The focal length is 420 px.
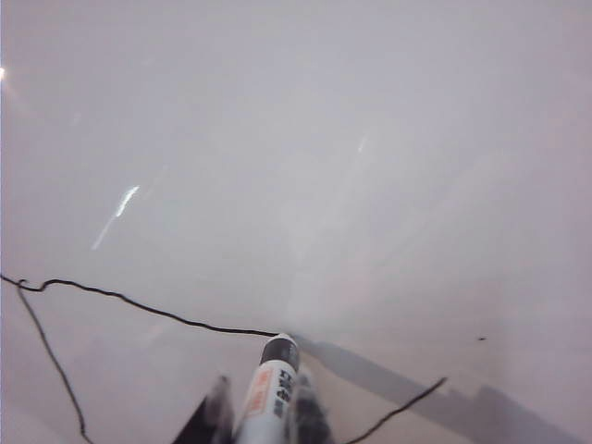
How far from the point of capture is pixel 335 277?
0.595 ft

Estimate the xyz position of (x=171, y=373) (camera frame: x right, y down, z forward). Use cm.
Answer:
(-6.9, 8.1, 22.4)

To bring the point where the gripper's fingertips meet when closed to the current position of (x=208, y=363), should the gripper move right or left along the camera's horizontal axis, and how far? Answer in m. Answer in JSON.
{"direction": "left", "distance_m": 0.038}

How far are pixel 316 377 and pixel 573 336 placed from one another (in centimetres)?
11.2

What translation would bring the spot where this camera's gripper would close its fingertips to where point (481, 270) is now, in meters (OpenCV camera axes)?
(0.078, -0.018, 0.067)

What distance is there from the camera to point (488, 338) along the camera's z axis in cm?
17.6

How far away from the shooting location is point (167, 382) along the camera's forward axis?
0.227 metres

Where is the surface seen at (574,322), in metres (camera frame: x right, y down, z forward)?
(0.106, 0.040, 0.164)

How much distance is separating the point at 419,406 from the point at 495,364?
0.139 feet

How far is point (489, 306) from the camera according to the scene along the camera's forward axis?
0.554 feet

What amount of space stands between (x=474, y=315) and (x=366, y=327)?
0.045m

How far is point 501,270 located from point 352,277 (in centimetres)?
5.7

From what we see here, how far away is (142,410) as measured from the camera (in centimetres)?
23.9

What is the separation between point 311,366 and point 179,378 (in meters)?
0.073

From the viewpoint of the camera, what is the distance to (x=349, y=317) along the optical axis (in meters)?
0.187

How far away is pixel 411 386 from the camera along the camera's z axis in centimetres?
19.6

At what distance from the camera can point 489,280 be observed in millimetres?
164

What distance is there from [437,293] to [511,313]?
29mm

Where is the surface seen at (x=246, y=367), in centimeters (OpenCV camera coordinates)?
(-2.7, 7.4, 21.1)

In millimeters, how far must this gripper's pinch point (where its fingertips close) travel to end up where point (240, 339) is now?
114

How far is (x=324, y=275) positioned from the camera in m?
0.183
